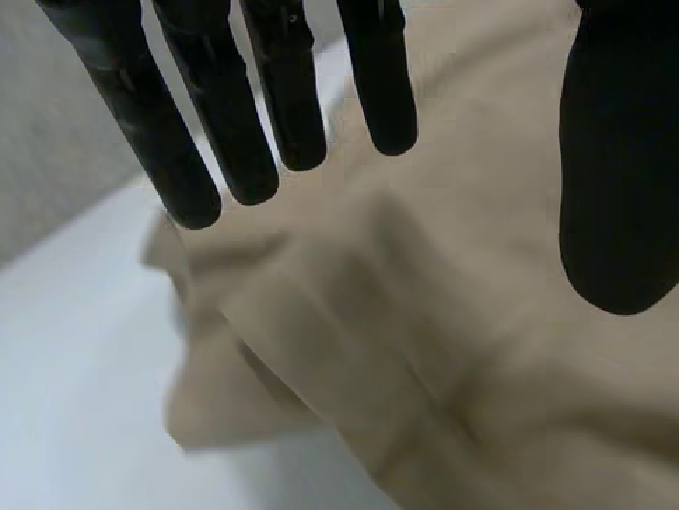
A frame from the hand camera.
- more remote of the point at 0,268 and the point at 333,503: point at 0,268
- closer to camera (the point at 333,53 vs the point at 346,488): point at 346,488
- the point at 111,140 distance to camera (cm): 65.1
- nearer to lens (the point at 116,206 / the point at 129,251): point at 129,251
